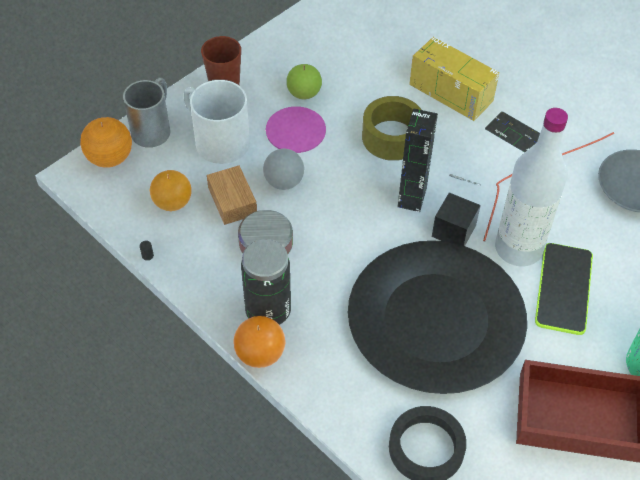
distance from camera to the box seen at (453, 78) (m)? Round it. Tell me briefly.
Approximately 1.7 m.
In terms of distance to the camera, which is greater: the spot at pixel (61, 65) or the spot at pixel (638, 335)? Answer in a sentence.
The more distant is the spot at pixel (61, 65).
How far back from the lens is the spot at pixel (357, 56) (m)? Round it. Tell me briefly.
1.9 m or so.
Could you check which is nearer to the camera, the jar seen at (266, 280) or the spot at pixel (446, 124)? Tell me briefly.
Looks like the jar seen at (266, 280).
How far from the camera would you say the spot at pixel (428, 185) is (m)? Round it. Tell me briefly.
Depth: 1.7 m.
